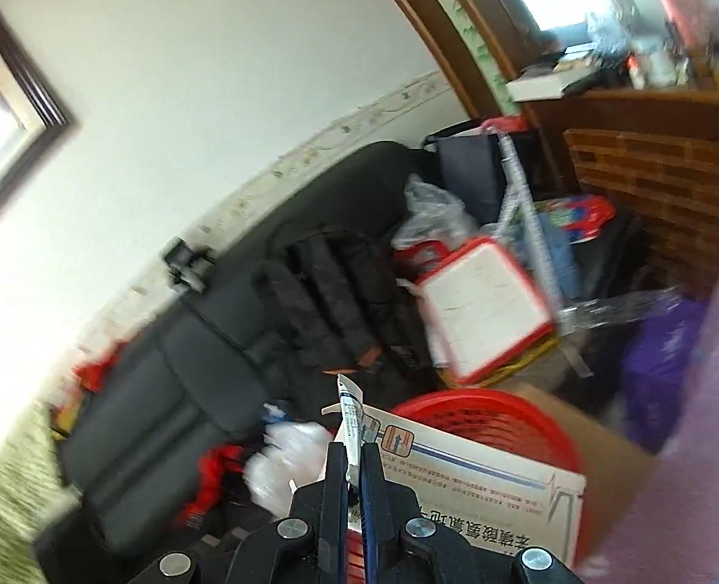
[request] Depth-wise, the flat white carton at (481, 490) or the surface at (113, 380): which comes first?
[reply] flat white carton at (481, 490)
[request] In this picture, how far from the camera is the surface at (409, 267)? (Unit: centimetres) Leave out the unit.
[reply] 94.4
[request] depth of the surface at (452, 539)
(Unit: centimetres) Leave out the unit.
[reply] 6.6
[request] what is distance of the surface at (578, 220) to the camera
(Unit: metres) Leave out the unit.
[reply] 0.812
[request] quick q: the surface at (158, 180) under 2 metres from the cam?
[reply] yes
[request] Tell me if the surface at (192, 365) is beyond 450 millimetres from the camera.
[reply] yes
